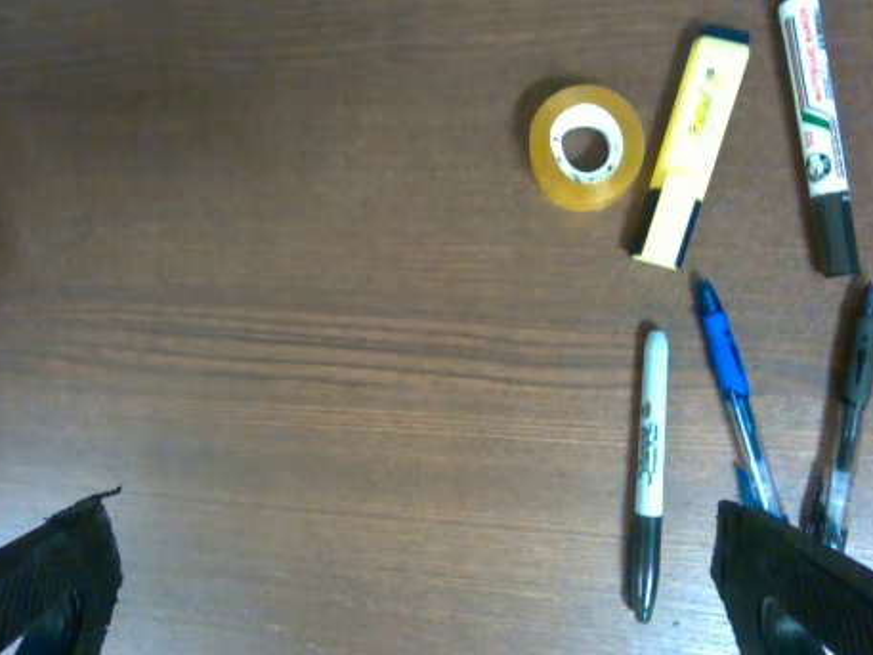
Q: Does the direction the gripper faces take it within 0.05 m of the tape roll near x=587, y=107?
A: no
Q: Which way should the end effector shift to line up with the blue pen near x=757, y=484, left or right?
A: right
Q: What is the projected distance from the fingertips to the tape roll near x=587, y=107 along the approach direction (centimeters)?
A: ~24 cm
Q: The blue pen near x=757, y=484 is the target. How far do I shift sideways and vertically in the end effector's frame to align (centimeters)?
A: right by 15 cm, down by 12 cm
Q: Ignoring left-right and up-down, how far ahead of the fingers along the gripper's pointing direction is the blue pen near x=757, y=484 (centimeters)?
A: ~15 cm
